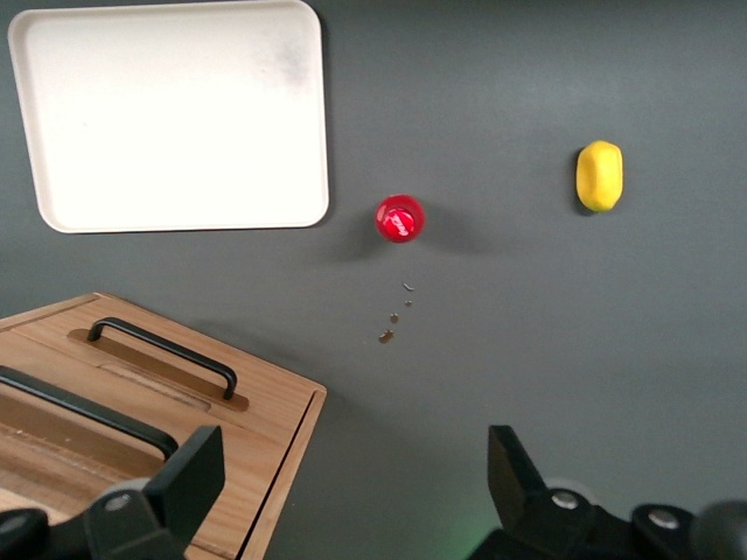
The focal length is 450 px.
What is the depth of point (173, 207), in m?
0.58
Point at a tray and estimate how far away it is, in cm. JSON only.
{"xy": [175, 116], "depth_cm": 56.3}
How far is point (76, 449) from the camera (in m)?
0.33
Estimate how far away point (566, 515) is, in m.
0.09
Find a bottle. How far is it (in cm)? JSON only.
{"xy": [400, 215], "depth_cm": 42.5}
